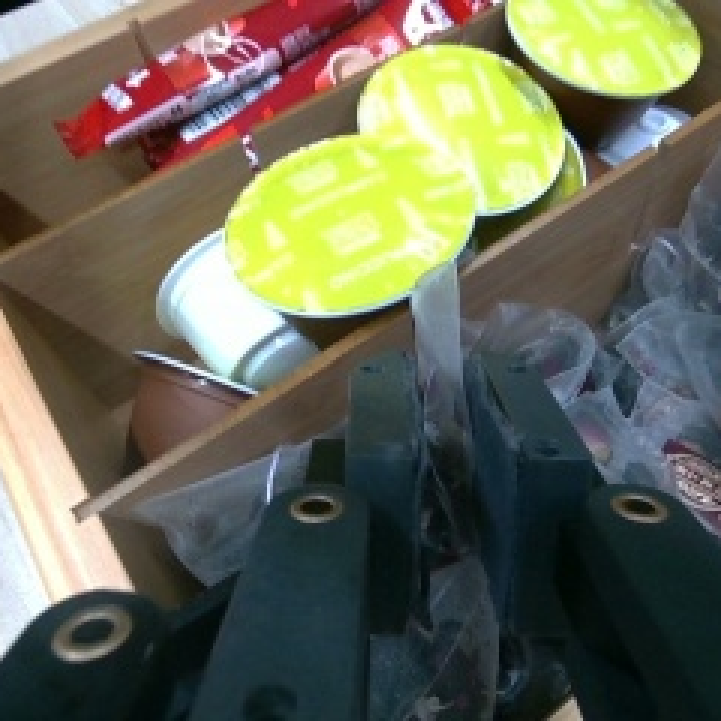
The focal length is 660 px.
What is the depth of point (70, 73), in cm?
19.3
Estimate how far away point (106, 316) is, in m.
0.172
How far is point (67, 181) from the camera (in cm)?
21.3
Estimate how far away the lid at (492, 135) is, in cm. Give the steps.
True span ≈ 5.2 cm
Edge pixels: (388, 63), (553, 178)
Span in the image = √((553 − 388)² + (178 − 63)²) = 201 px
Depth = focal length × true span / span in the image = 660 × 5.2 / 201 = 17.1 cm
